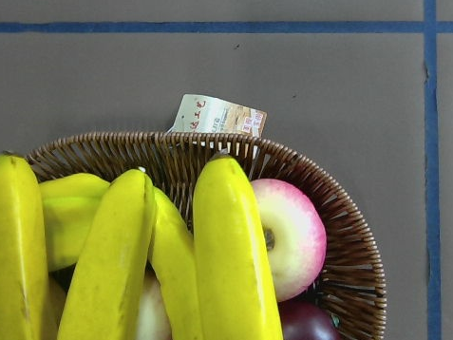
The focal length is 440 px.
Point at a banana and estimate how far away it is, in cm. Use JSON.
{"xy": [236, 295], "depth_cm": 22.9}
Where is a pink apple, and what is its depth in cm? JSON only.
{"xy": [295, 234], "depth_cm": 27.4}
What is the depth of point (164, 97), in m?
0.374
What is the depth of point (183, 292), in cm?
27.7
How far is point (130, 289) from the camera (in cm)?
25.8
